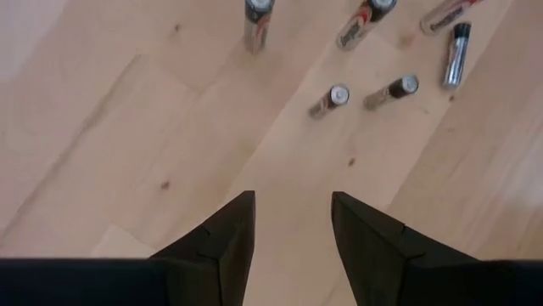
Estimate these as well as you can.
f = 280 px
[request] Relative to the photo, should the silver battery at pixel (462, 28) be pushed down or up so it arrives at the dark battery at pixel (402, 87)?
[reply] Down.
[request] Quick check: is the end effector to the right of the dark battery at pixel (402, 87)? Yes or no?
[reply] No.
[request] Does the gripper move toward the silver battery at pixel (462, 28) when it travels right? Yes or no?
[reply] Yes.
